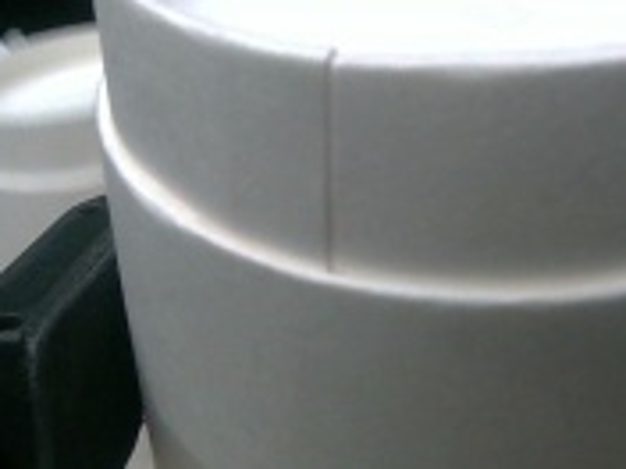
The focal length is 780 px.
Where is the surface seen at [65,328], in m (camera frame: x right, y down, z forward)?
(-0.023, 0.009, 0.073)

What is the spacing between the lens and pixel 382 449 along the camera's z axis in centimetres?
5.6

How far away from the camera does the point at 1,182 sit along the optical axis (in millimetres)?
183

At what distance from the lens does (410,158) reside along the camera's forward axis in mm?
45

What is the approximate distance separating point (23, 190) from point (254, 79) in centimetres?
14.9

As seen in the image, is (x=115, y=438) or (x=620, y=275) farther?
(x=115, y=438)

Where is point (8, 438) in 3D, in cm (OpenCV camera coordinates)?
(-2.7, 1.8, 7.2)

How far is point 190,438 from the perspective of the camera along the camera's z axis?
0.220 feet

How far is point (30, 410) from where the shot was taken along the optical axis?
71mm

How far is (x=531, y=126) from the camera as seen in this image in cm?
4.3

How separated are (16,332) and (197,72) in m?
0.033

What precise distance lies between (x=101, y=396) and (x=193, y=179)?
35mm

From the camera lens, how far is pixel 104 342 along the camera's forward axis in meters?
0.080

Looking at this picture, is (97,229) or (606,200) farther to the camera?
(97,229)

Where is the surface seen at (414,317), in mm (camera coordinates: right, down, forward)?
(7, 5, 50)

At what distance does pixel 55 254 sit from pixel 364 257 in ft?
0.145

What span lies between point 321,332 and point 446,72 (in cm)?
2.0

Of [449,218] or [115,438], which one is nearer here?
[449,218]

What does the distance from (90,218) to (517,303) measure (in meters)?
0.056

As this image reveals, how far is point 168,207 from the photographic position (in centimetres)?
5.6

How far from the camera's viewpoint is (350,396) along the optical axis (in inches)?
2.13
